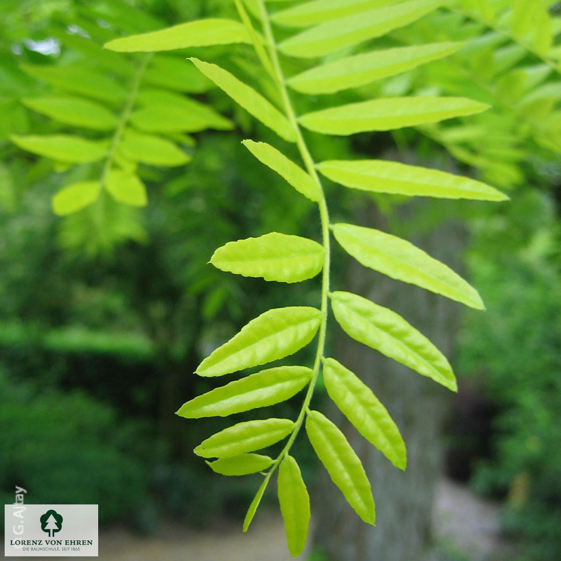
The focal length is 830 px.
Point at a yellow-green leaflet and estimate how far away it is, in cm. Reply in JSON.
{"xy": [389, 114], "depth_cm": 14.9}
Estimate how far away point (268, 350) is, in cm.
12.6
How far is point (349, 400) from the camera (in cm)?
13.2
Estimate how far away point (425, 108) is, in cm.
14.6
